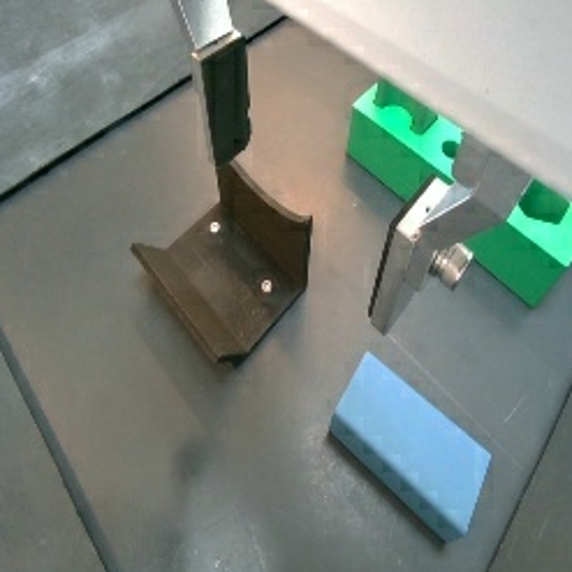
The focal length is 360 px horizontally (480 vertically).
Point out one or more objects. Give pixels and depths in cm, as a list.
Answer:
- fixture (228,274): 34.1 cm
- block (413,445): 25.1 cm

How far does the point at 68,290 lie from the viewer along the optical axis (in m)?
0.339

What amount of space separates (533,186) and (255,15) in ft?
1.335

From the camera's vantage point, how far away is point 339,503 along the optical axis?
0.264 m

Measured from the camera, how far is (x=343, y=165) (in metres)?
0.419

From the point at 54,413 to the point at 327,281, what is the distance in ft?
0.817

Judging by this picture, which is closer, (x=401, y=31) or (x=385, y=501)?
(x=401, y=31)

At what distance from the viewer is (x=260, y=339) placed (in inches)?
12.43

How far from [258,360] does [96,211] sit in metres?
0.220

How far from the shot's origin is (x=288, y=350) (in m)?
0.317

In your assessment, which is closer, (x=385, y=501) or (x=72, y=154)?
(x=385, y=501)

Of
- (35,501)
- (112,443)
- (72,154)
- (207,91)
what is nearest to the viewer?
(207,91)

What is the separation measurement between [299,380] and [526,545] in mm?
176

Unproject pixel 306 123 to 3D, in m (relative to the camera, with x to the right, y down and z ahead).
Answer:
(0.026, -0.152, 0.450)

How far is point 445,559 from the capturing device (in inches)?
9.81

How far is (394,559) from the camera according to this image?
249 millimetres

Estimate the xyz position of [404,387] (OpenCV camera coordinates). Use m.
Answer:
(0.088, 0.057, 0.270)

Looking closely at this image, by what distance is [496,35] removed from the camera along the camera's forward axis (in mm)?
61
